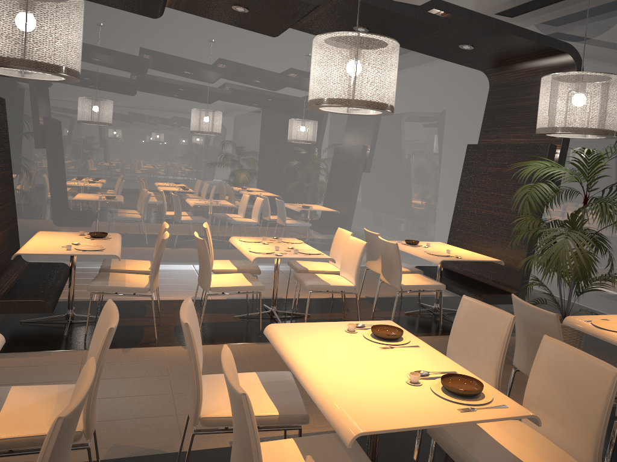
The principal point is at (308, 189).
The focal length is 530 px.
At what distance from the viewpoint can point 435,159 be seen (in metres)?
8.47

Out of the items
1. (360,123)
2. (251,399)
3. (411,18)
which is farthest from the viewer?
(360,123)

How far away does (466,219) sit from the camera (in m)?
6.52

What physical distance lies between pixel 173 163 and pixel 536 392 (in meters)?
5.67

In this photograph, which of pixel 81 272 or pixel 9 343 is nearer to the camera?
pixel 9 343

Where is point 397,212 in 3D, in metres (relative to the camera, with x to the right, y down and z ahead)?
(1.39, 0.36, 8.32)

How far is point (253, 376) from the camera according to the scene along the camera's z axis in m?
2.75

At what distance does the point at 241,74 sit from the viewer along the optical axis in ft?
24.2

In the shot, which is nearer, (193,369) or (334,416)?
(334,416)

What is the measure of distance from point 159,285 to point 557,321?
15.2 ft

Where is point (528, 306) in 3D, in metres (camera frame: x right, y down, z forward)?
(1.29, 0.69, 3.13)

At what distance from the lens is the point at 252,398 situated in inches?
98.9

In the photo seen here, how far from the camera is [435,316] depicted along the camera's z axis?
5892mm

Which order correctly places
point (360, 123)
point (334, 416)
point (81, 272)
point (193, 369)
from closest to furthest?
point (334, 416) → point (193, 369) → point (81, 272) → point (360, 123)

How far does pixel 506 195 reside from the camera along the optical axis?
5.93 metres

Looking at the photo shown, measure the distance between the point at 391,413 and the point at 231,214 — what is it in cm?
575

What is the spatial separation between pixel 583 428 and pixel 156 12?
15.9 feet

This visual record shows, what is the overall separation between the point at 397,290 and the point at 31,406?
5299 millimetres

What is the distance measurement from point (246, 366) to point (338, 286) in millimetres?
1273

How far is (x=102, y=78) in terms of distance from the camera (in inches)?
268

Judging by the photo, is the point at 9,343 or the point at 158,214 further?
the point at 158,214

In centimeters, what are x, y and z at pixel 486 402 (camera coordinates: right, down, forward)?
(68, 82, 204)

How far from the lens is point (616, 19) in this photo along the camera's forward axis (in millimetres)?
6404
